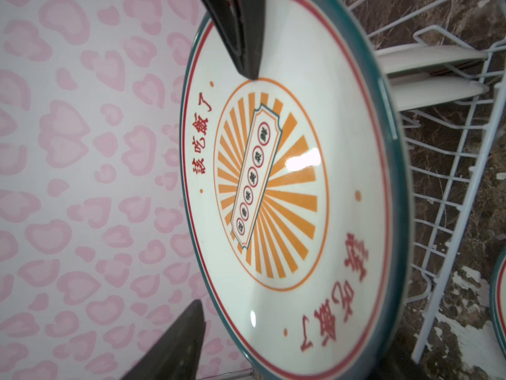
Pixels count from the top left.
> how far left right up down to get on the larger round plate seen at (297, 189)
Right by 13 millimeters, then up by 41 millimeters.
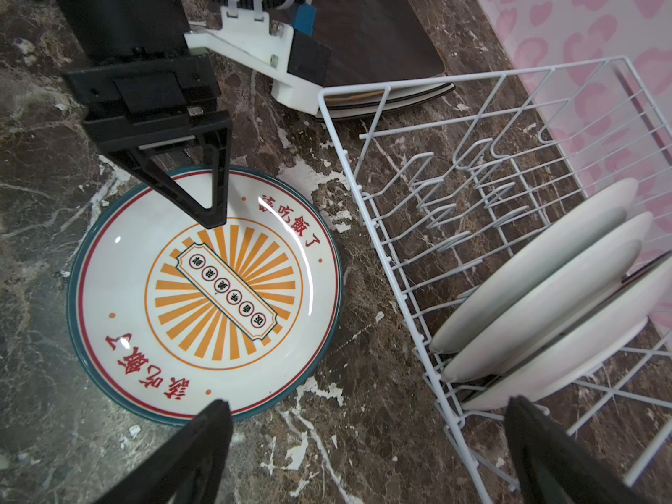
> how far left right up down to get on the largest white plate seen at (598, 214)
Right by 136 millimeters, then up by 33 millimeters.
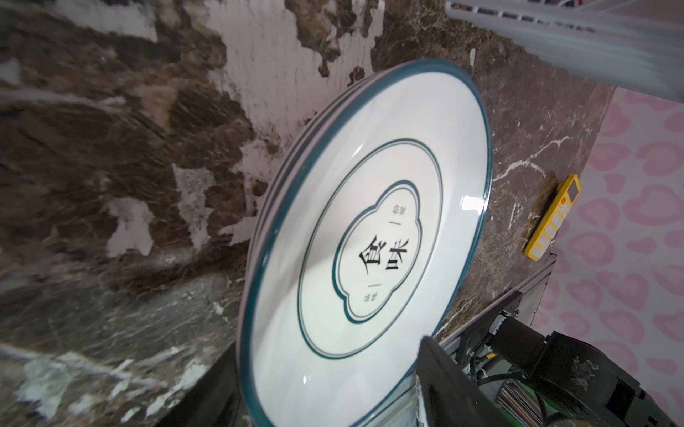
> how far left right up down to get on the larger round plate seen at (371, 223)
Right by 25 millimeters, then up by 18 millimeters.
